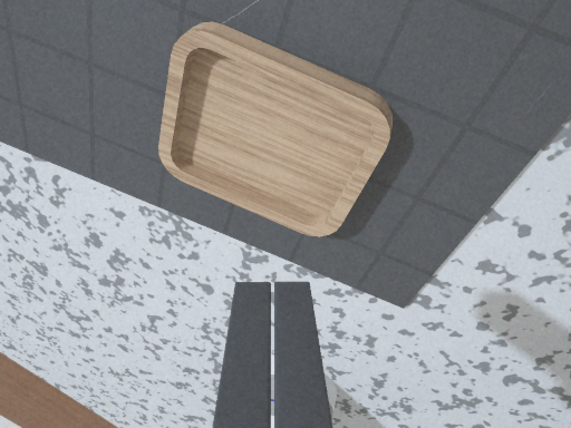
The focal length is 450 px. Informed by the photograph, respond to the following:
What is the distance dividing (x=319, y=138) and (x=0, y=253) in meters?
0.27

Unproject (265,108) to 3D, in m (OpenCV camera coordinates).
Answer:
(-0.008, -0.043, 0.184)

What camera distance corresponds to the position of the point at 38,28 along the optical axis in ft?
0.63

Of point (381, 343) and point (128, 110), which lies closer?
point (128, 110)

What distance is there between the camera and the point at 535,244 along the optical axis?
19.7cm

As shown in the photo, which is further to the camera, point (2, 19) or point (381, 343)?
point (381, 343)

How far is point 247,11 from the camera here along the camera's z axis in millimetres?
164

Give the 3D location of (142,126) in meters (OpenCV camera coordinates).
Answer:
(-0.068, -0.041, 0.211)

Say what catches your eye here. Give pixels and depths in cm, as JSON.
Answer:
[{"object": "tray", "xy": [269, 129], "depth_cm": 19.0}]

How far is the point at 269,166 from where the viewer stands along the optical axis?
20.3 centimetres

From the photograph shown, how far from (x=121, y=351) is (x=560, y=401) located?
319mm

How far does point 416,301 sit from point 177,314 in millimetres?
165

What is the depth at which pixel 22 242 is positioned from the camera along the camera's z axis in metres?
0.31

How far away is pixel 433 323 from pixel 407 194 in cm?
9.2

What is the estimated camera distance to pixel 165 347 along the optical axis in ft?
1.14

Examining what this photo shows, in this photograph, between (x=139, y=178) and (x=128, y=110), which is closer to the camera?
(x=128, y=110)

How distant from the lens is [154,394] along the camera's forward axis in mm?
412

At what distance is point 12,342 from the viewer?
0.42 m
